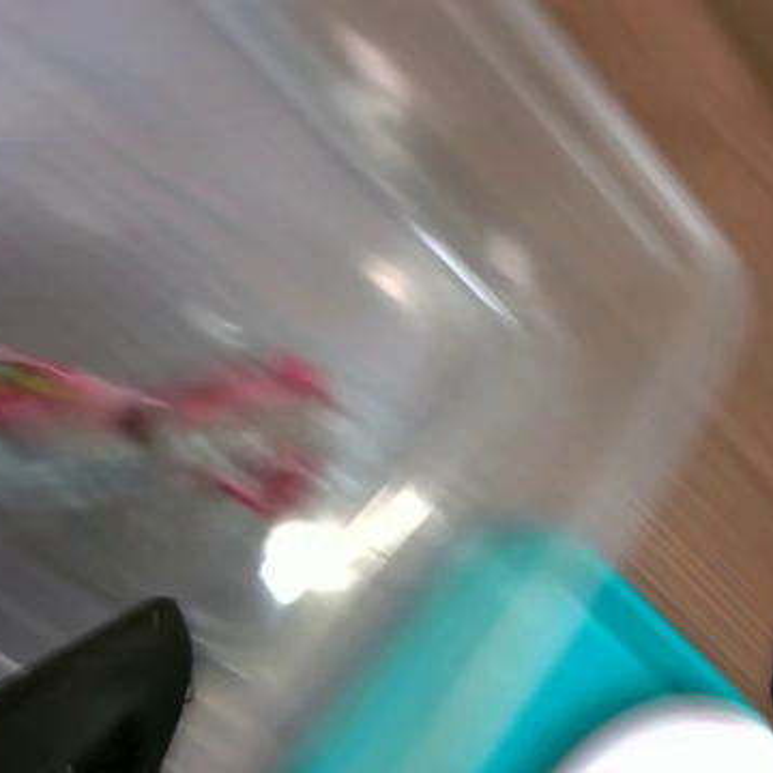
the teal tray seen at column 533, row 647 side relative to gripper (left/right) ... right
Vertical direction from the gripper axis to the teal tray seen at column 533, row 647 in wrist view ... down
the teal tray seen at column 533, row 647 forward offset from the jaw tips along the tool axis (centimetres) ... 13.2
